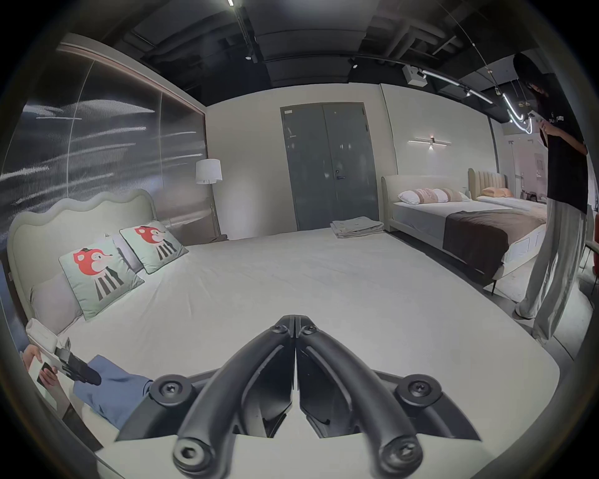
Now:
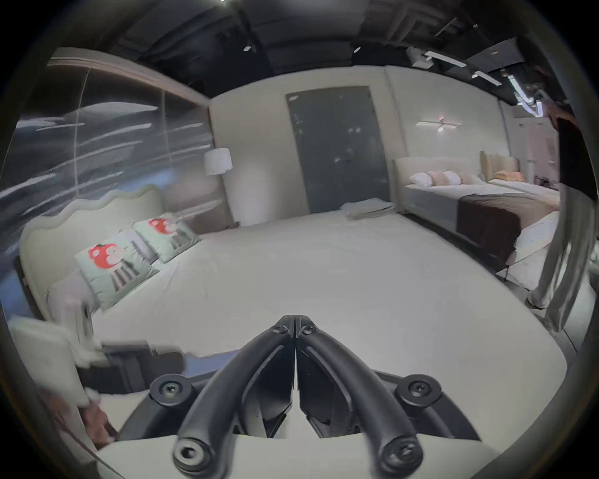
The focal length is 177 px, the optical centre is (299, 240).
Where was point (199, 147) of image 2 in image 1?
[191, 156]
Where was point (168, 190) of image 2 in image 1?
[158, 197]
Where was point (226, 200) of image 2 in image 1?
[214, 211]
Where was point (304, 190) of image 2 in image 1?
[293, 205]
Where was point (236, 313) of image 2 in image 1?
[224, 332]
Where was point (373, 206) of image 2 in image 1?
[362, 224]
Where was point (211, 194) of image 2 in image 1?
[200, 205]
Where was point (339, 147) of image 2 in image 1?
[330, 163]
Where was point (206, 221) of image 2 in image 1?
[193, 232]
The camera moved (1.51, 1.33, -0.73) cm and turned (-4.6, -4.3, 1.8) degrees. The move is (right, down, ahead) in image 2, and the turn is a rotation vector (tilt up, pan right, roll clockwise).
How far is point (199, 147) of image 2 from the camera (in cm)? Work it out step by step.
Same point in image 1: (191, 156)
Lens distortion: too large to triangulate
Estimated depth ≈ 219.5 cm
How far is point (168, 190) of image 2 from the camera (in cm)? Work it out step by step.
Same point in image 1: (158, 197)
Lens distortion: too large to triangulate
Estimated depth ≈ 158.7 cm
